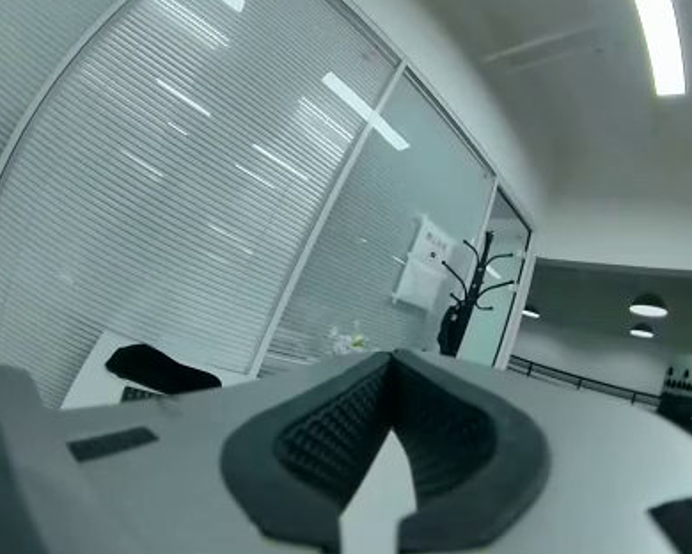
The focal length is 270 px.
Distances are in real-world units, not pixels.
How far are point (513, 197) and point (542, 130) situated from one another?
3.462 ft

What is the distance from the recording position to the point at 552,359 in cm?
524.6

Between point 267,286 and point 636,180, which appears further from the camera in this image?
point 636,180

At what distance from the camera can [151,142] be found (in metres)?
0.737

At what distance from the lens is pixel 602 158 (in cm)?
177.3

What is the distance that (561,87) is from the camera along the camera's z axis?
158.4 centimetres

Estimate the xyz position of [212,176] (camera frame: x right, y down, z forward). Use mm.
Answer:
(-475, -327, 858)

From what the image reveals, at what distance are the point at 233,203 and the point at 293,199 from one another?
0.226 metres

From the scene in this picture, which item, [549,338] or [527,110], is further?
[549,338]

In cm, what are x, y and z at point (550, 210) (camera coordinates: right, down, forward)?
(207.5, -60.5, 217.4)

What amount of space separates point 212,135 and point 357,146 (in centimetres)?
59.3

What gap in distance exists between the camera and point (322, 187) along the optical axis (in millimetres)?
1053

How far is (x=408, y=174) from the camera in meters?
1.259

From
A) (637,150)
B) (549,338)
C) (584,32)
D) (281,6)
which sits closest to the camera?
(281,6)

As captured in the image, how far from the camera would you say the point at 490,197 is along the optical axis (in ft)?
5.362

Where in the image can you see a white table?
(91, 380)

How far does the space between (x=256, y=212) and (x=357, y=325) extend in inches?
26.21

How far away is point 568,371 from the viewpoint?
486.2 centimetres

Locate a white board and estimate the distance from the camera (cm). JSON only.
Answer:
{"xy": [424, 265], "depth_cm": 140.4}

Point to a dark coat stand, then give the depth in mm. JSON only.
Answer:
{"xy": [471, 295], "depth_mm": 1243}
